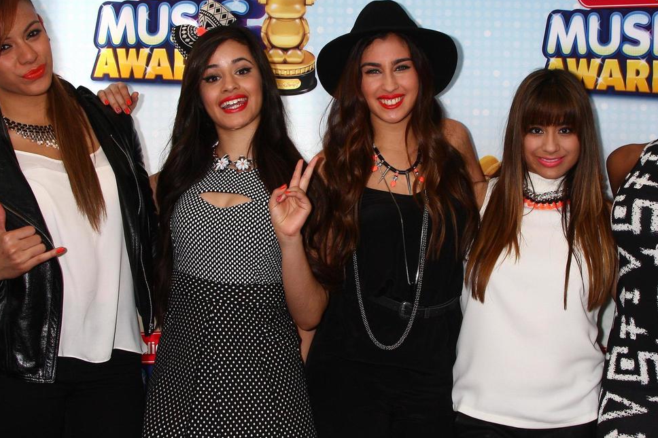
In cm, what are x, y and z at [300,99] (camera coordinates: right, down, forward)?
(-13, -55, 327)

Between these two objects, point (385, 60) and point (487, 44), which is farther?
point (487, 44)

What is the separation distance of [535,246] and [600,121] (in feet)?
3.63

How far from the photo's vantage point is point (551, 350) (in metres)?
2.21

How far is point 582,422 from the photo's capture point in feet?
7.31

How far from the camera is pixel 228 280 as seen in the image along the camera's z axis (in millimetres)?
2304

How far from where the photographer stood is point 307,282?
7.63 feet

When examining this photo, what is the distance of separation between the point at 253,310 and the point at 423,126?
2.91 feet

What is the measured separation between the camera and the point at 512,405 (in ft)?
7.29

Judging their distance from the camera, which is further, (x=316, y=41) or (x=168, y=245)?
(x=316, y=41)

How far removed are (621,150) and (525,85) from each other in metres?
0.54

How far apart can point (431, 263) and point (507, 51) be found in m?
1.19

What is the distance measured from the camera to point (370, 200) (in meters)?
2.44

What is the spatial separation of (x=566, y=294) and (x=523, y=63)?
50.2 inches

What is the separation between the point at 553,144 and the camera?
224cm

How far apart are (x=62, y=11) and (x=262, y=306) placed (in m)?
1.87

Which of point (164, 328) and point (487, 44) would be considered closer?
point (164, 328)

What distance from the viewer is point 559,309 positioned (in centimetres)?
221

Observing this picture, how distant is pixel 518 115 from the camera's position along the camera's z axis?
231 centimetres

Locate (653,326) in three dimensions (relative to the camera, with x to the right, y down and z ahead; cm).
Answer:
(100, 33, 214)

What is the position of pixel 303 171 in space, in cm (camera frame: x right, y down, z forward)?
(-8, -16, 242)
